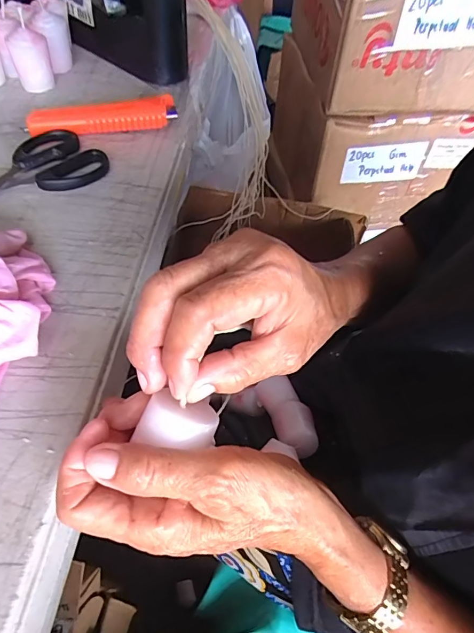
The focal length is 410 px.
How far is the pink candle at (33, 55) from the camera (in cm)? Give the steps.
Endpoints: (18, 6), (48, 91)
True span ≈ 9.2 cm
Span in pixels = √((48 − 18)² + (91 − 6)²) = 90 px
Depth = focal length × true span / span in pixels = 410 × 9.2 / 90 = 41.9 cm
